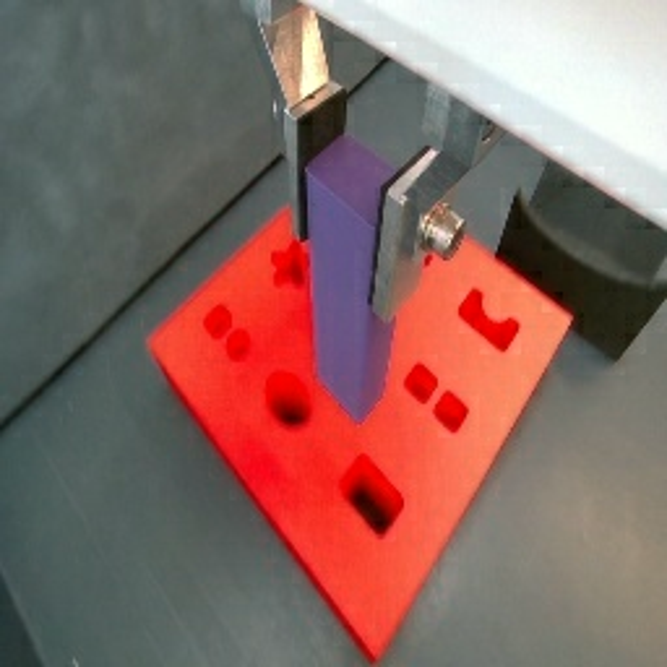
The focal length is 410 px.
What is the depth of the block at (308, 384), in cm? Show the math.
Actual size ≈ 23.7 cm
Edge pixels: (177, 308), (479, 483)
Apparent size = √((479 - 177)² + (483 - 308)²) = 349 px
Distance from the camera = focal length × actual size / apparent size = 410 × 23.7 / 349 = 27.8 cm
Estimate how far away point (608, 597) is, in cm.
26.3
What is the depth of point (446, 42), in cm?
7.0
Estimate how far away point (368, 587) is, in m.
0.228
